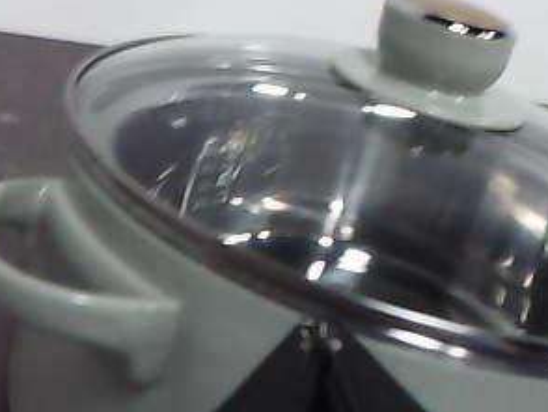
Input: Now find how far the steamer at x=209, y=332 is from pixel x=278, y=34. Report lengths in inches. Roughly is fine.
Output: 26 inches.
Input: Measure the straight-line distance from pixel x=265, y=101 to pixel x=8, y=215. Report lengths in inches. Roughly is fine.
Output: 5 inches.
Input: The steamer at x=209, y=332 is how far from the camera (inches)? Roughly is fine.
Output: 8 inches.
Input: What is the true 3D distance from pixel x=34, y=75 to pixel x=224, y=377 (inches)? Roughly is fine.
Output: 20 inches.
